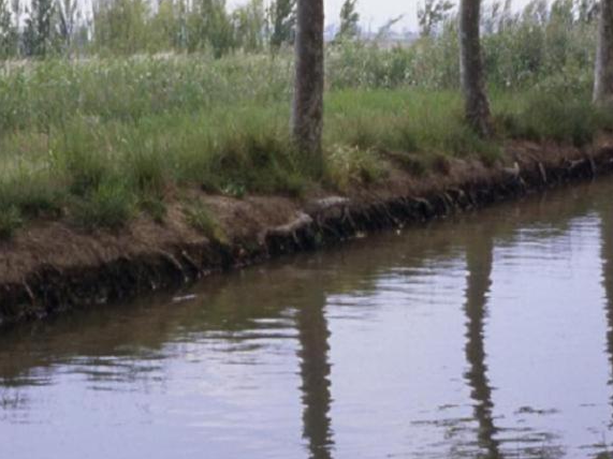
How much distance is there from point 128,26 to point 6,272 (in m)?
17.3

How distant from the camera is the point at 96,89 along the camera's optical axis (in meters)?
24.8

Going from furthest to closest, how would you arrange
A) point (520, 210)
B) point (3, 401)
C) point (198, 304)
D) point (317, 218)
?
1. point (520, 210)
2. point (317, 218)
3. point (198, 304)
4. point (3, 401)

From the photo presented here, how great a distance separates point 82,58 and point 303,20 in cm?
1000

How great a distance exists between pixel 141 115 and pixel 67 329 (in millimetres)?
9662

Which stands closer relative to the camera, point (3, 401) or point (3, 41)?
point (3, 401)

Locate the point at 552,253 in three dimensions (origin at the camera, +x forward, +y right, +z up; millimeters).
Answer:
(18116, 2526, -247)

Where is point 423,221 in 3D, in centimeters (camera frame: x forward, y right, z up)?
(2122, 141, 10)

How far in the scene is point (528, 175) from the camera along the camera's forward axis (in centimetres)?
2449

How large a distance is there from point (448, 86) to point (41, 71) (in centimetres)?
905

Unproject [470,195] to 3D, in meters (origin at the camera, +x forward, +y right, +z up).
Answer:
(22.42, 2.09, 0.43)

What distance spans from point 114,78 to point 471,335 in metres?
13.3

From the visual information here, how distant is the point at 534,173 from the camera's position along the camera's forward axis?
81.0ft

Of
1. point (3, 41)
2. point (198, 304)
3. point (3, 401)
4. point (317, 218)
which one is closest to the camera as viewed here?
point (3, 401)

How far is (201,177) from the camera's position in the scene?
18205 millimetres

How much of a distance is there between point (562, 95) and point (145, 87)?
885 centimetres

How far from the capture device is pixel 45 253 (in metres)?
15.3

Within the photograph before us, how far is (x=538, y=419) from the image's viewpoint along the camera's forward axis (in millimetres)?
10511

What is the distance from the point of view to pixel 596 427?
10247 millimetres

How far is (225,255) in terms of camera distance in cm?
1724

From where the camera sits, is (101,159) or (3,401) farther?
(101,159)

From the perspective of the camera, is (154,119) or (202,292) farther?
(154,119)

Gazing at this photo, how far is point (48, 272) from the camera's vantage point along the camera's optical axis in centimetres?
1511
